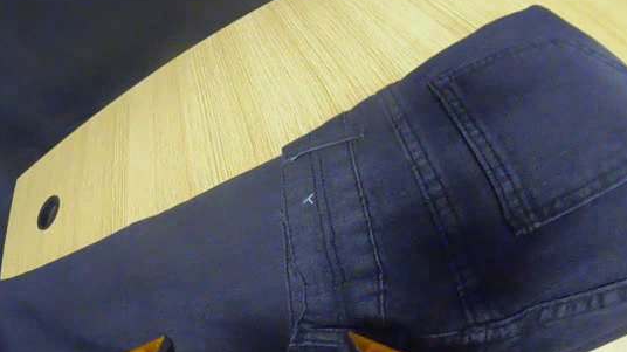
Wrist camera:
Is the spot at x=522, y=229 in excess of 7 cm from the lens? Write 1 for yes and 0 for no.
1

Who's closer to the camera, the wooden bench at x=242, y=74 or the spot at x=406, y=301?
The spot at x=406, y=301 sits closer.

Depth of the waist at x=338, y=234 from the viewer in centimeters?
It's about 21.0 cm away.

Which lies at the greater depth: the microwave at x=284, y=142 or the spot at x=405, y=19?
This image doesn't seem to have a microwave in it.

